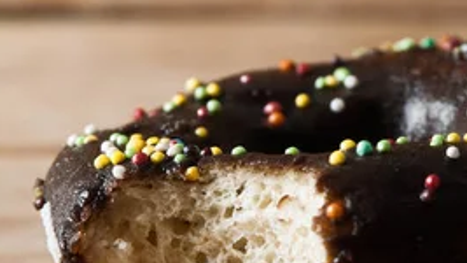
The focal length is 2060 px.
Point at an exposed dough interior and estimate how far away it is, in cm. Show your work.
Location: (212, 253)
Endpoints: (81, 246), (326, 255)
Span in the image = sqrt((326 - 81)^2 + (255 - 246)^2) = 245 px
Actual span: about 3.6 cm
Distance = focal length * actual span / span in the image = 2060 * 3.6 / 245 = 30.3 cm
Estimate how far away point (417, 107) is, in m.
0.34
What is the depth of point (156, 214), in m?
0.30
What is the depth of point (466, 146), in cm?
30.1
